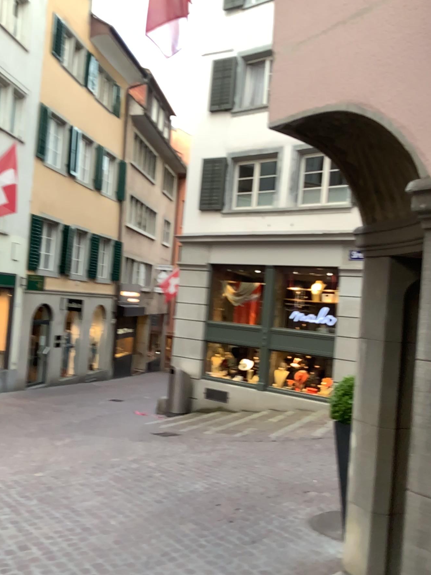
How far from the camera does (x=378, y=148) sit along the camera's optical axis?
283 centimetres

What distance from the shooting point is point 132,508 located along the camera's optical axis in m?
4.51

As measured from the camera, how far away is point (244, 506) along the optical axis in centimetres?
475

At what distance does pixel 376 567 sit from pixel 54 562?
209 cm

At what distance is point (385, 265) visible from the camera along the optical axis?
10.5 ft

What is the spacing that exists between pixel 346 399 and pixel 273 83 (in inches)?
89.4

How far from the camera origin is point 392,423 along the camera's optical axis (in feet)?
10.3

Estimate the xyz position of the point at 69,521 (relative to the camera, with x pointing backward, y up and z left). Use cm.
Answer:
(-415, -188, 117)

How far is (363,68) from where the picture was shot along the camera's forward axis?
237 cm

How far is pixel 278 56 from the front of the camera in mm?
2784

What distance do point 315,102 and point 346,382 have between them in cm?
210

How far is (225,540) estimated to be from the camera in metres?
4.02

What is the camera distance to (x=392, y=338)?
3169mm

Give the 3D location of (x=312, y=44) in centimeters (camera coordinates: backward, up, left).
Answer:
(-261, 121, -49)

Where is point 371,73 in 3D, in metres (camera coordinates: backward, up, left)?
(-2.33, 0.95, -0.69)

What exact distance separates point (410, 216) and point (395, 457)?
147 cm

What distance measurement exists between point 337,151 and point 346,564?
2.54 meters

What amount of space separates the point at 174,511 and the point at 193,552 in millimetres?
775
